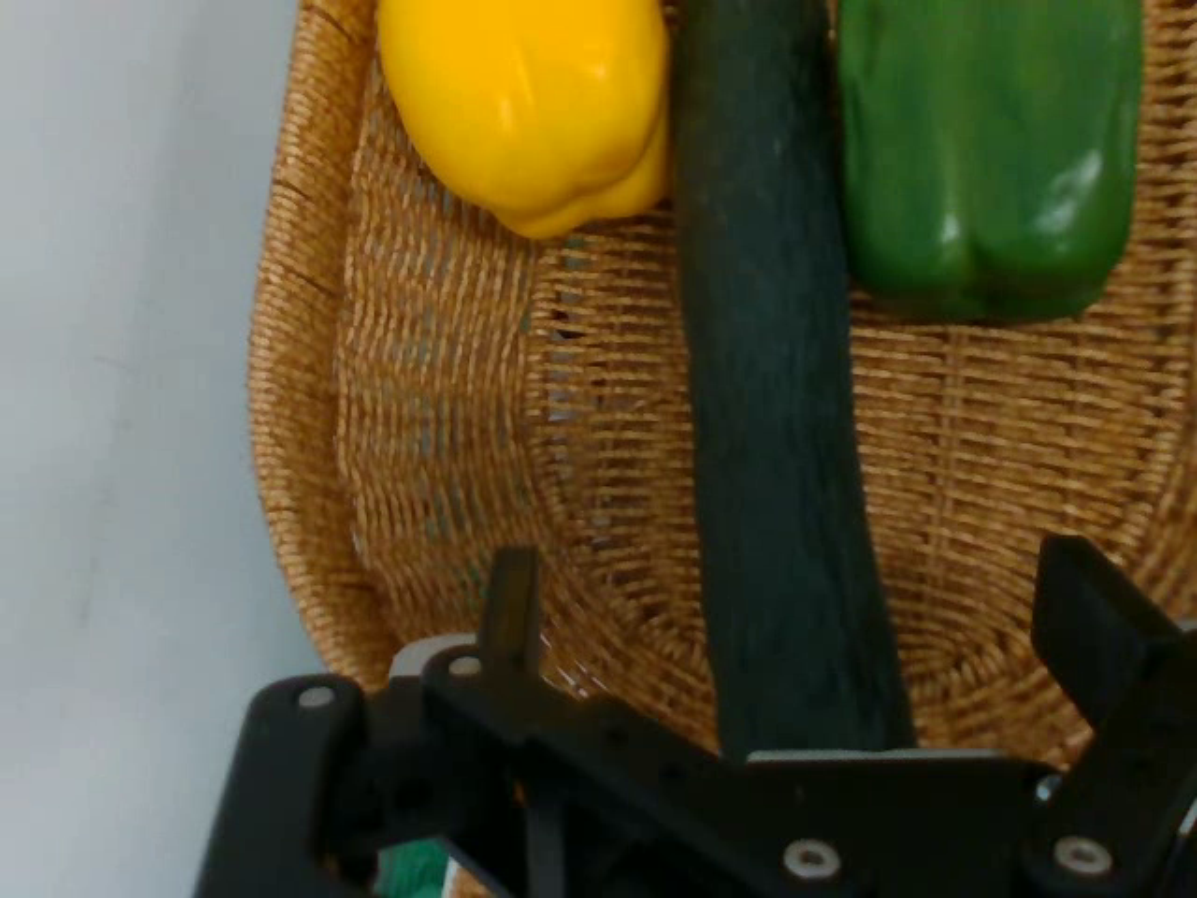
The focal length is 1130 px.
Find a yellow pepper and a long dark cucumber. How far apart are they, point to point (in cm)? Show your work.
Yellow pepper: at (533, 101), depth: about 26.5 cm
Long dark cucumber: at (777, 466), depth: about 21.5 cm
Offset in the image plane: about 9.8 cm
Depth offset = 26.5 - 21.5 = 5.0 cm
Total distance = sqrt(offset in the image plane^2 + depth offset^2) = sqrt(9.8^2 + 5.0^2) = 11.0 cm
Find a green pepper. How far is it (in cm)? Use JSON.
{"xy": [992, 150], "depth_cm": 23.4}
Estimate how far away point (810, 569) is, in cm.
20.7
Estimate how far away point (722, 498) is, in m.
0.219
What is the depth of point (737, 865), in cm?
9.4
